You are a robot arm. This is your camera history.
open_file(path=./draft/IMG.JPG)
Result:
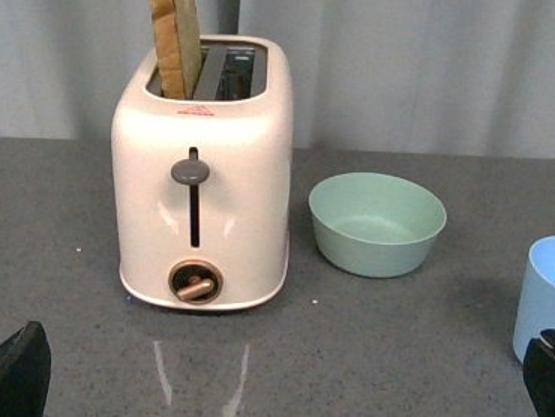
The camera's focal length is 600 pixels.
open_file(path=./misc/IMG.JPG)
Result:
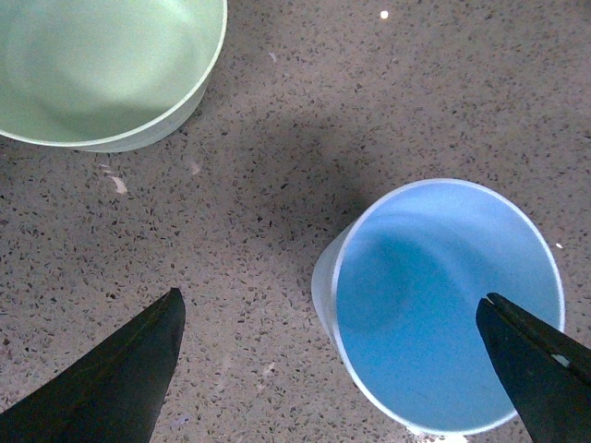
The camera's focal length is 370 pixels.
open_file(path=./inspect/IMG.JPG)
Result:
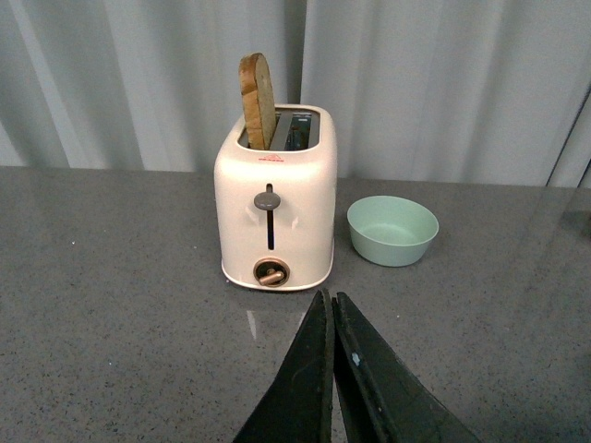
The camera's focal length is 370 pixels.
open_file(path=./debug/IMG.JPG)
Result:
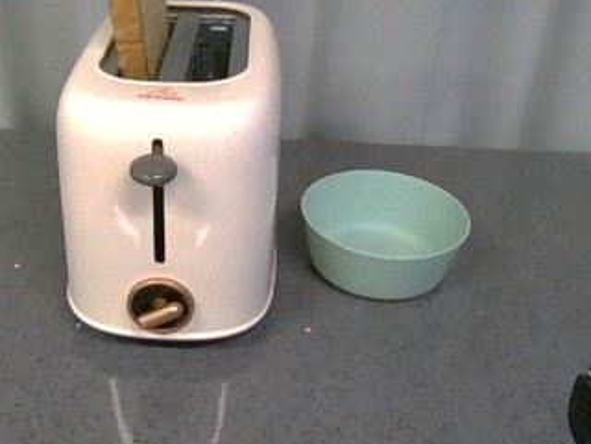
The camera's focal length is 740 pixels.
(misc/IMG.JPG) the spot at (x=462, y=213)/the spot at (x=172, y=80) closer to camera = spot at (x=462, y=213)
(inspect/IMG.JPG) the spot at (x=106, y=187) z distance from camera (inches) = 25.4
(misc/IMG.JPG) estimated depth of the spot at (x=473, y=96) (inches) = 8.7
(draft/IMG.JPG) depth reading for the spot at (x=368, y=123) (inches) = 28.7
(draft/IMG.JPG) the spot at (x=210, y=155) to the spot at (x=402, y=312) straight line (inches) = 8.4
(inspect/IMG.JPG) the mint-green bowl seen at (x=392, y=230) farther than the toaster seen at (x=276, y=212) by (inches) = 7.1
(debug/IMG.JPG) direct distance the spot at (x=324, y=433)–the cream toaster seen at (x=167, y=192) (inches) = 6.3
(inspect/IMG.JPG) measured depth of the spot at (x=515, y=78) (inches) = 22.6
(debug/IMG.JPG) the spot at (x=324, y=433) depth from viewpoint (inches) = 16.3
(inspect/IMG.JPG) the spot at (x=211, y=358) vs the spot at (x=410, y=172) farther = spot at (x=410, y=172)
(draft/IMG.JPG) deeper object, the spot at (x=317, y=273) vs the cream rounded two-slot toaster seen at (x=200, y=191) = spot at (x=317, y=273)
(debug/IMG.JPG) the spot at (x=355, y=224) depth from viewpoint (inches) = 23.0
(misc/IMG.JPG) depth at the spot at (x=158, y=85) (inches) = 7.3
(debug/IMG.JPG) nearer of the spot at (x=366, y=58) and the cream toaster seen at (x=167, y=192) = cream toaster seen at (x=167, y=192)
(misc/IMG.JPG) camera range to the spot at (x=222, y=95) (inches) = 7.7
